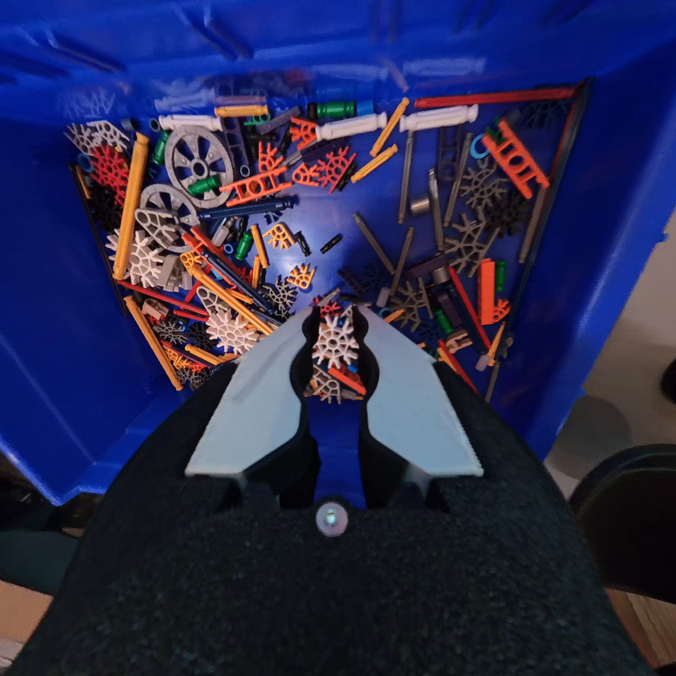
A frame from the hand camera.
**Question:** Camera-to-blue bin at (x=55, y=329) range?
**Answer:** It's 6.4 inches away.

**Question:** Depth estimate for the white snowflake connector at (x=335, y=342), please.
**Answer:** 7.6 inches, roughly.

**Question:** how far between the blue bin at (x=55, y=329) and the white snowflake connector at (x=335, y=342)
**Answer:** Estimated: 6.4 inches.

